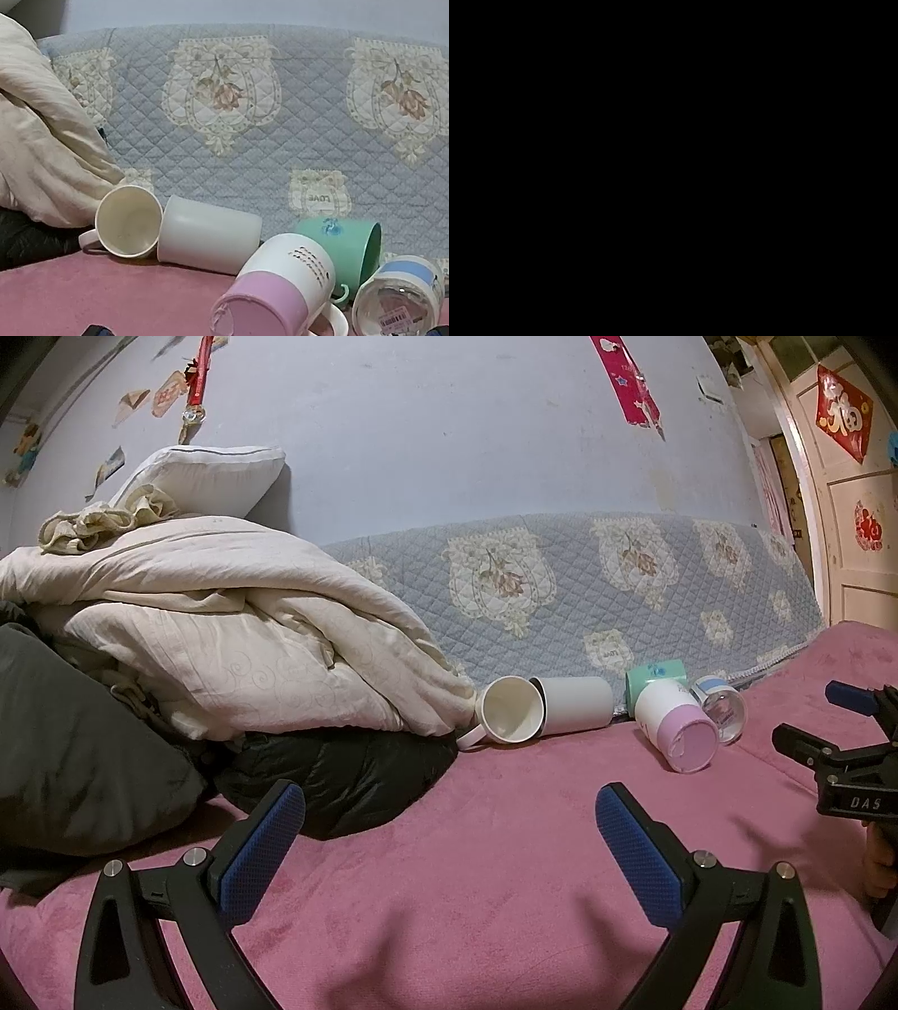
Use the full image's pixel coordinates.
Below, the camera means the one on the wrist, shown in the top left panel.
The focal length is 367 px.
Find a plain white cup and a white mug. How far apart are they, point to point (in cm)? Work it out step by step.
Plain white cup: at (211, 238), depth ~ 39.3 cm
White mug: at (128, 222), depth ~ 40.2 cm
Difference in the image plane ~ 10.1 cm
Depth difference = 40.2 - 39.3 = 0.9 cm
Straight-line distance = sqrt(difference in the image plane**2 + depth difference**2) = sqrt(10.1**2 + 0.9**2) = 10.1 cm
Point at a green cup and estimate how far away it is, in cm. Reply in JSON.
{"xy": [345, 246], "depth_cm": 36.9}
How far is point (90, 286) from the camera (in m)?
0.322
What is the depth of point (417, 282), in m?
0.304
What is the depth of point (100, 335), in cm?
9.8
